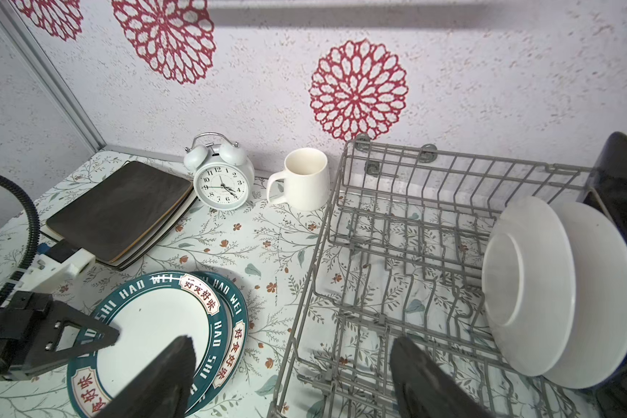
Query: For a two-finger grasp, how wide is the mug?
Options: 2 inches | 4 inches
Result: 4 inches
Query: What's the camera depth reading for the dish rack?
Options: 19 inches | 34 inches
Result: 19 inches
